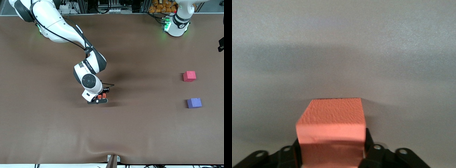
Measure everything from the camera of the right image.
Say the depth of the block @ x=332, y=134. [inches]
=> 4.7 inches.
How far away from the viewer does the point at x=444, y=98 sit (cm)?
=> 16.3 centimeters.
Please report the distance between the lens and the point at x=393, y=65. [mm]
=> 158 millimeters.
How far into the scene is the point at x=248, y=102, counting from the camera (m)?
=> 0.181 meters.
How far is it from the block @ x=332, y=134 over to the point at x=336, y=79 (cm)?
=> 6.9 centimeters.
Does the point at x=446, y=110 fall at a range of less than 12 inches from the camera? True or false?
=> True.
